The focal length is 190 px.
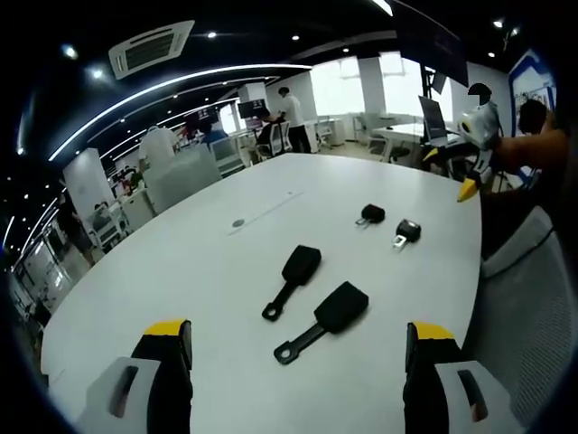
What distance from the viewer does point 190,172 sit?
967 millimetres

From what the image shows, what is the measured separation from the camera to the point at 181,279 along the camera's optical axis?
0.399m

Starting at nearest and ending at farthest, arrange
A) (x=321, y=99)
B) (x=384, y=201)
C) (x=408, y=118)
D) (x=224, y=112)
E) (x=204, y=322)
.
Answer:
(x=204, y=322) → (x=384, y=201) → (x=408, y=118) → (x=321, y=99) → (x=224, y=112)

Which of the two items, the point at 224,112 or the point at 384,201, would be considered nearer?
the point at 384,201

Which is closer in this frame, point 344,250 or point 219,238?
point 344,250

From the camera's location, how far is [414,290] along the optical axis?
0.269 meters

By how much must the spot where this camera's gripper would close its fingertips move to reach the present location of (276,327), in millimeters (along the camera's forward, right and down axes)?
(157, -35, 93)

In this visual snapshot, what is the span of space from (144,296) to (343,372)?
489 mm

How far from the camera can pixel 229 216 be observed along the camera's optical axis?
24.26 inches

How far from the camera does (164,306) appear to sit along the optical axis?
333 millimetres

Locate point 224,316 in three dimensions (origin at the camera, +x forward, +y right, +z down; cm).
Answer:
(30.3, -13.0, 15.3)

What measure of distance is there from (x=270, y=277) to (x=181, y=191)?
2.981ft

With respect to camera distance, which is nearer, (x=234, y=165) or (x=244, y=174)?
(x=244, y=174)

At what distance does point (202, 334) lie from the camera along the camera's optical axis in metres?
0.271

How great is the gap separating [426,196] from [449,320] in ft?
1.368

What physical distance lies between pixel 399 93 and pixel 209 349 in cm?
486.8

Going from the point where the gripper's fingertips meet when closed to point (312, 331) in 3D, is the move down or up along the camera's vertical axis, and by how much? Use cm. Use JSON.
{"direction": "down", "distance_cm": 8.8}

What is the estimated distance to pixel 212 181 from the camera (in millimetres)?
1062

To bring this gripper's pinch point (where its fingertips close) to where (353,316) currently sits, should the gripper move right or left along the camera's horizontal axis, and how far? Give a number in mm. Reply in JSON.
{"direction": "right", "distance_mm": 78}

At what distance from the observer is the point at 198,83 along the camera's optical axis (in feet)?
11.954

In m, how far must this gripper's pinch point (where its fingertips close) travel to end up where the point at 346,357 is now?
0.162

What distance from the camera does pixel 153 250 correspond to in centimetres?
54.7

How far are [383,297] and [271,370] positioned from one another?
0.678ft

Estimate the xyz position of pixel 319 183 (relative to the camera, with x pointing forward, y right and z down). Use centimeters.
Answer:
(69.6, 8.4, -17.7)

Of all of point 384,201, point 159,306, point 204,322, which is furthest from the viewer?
point 384,201

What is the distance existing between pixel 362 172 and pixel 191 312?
2.457ft

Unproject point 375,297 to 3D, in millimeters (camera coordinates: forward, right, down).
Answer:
(281, 128, 109)
